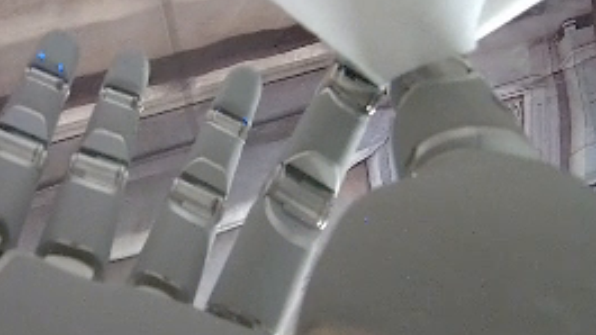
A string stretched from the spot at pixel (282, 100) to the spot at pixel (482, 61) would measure 33.5 centimetres.
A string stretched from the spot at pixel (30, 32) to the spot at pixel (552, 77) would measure 81.7 centimetres.
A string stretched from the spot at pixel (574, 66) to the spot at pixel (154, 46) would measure 71.4 centimetres.
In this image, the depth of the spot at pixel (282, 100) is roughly 72.2 centimetres.
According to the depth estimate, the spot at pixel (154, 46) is 64.5 centimetres from the camera.
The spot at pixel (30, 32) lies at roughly 57.2 centimetres from the camera.
